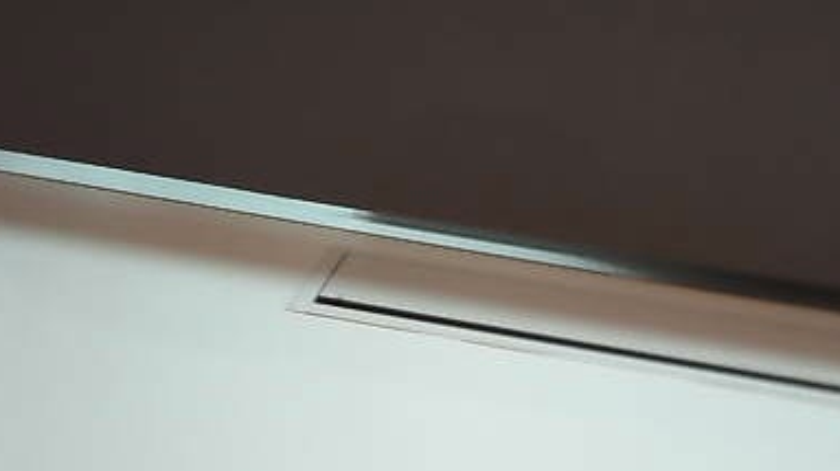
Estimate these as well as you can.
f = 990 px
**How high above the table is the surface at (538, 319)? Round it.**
0.00m

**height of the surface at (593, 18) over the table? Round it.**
0.19m

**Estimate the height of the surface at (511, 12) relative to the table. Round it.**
0.18m

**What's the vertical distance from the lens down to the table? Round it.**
0.27m

